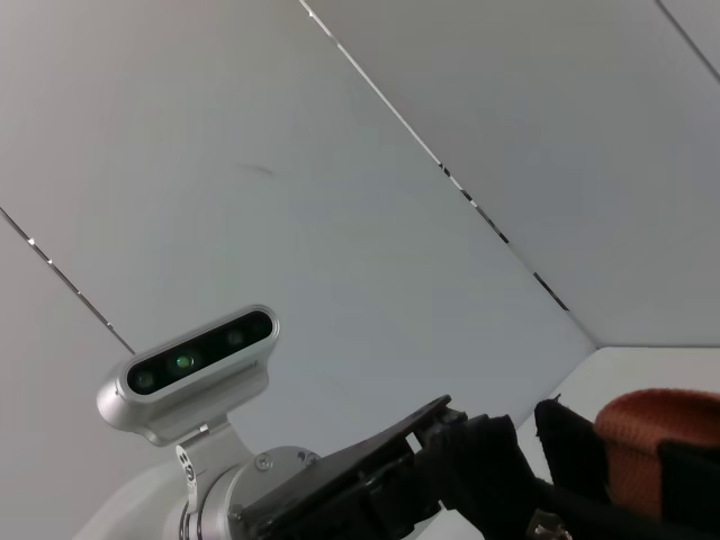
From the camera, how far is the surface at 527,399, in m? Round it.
Roughly 0.82 m.
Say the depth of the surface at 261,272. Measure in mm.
Roughly 764 mm.
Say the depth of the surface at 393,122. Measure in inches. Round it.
Roughly 32 in.
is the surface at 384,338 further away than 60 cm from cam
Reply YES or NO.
YES.
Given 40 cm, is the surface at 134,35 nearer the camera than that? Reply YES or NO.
NO.
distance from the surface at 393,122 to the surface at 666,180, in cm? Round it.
Roughly 35 cm.
